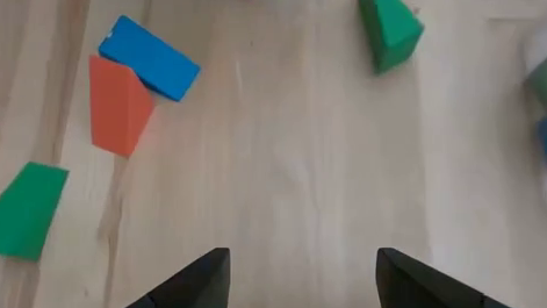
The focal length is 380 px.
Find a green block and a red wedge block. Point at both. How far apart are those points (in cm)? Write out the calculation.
Green block: at (8, 231), depth ≈ 21.9 cm
Red wedge block: at (122, 102), depth ≈ 22.5 cm
Offset in the image plane ≈ 10.0 cm
Depth offset = 22.5 − 21.9 = 0.6 cm
Total distance = √(offset in the image plane² + depth offset²) = √(10.0² + 0.6²) = 10.0 cm
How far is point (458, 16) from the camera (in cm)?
25.0
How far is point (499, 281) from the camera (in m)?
0.208
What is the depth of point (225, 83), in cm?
25.1
